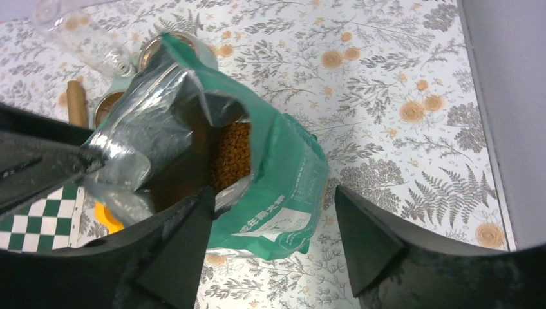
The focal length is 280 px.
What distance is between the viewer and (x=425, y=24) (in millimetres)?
529

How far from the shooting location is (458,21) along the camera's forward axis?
1.707ft

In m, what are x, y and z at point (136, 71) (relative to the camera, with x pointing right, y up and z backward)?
(-0.285, 0.176, -0.565)

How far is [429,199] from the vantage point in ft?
1.545

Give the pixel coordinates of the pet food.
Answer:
(231, 157)

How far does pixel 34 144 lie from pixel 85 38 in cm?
43.6

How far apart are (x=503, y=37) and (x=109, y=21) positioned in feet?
2.676

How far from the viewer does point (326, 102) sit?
1.754 feet

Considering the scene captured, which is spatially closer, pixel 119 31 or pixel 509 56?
pixel 509 56

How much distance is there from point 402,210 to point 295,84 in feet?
0.999

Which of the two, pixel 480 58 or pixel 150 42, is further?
pixel 150 42

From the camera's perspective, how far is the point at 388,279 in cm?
8.2

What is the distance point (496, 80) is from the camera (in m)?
0.476

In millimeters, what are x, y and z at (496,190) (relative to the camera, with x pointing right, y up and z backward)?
(366, -54, -456)

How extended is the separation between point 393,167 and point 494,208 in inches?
6.71

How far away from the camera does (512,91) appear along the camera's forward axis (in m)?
0.447

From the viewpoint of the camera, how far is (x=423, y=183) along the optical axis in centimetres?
47.8
